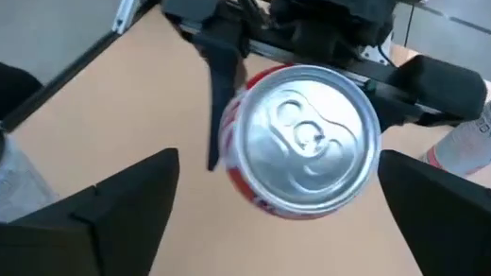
In 3D, how far are the fingertips from the silver beverage can at (299, 132)? A rough figure will do.
=> 2cm
